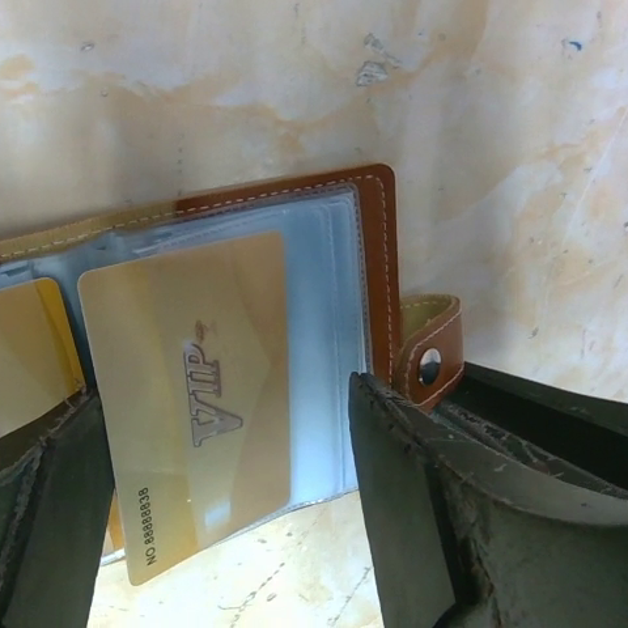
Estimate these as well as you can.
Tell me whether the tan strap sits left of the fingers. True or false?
false

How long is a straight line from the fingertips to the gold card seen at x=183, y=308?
about 3.1cm

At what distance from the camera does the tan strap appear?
about 14.6cm

